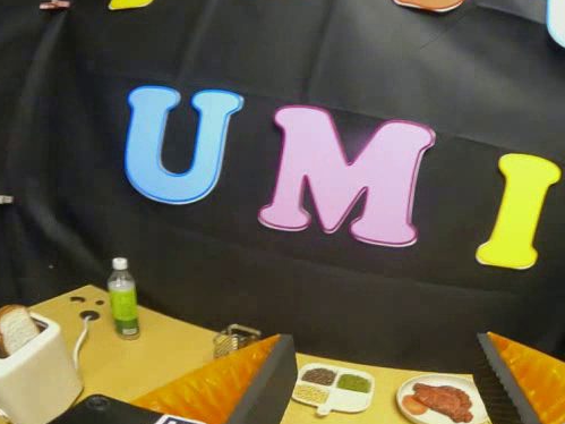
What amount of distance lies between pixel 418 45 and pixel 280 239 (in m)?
0.58

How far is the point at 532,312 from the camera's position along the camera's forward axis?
2.298 ft

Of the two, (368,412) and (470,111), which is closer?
(368,412)

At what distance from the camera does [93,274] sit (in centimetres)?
101.9

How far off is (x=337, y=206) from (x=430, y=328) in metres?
0.39

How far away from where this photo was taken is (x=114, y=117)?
0.92m

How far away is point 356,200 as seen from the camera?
2.550 feet

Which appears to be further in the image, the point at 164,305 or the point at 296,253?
the point at 164,305

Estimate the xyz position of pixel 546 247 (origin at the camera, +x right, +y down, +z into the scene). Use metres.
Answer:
(0.579, 0.103, 0.675)

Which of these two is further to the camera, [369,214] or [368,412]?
[369,214]

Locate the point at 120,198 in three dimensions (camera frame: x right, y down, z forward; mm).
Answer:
(-445, -33, 942)

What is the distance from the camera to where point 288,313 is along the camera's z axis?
0.85m

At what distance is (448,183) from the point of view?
0.72m

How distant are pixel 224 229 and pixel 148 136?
13.21 inches

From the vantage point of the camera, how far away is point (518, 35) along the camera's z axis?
63.0 centimetres

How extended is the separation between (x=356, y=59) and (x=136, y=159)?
609 mm

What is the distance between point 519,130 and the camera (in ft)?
2.17
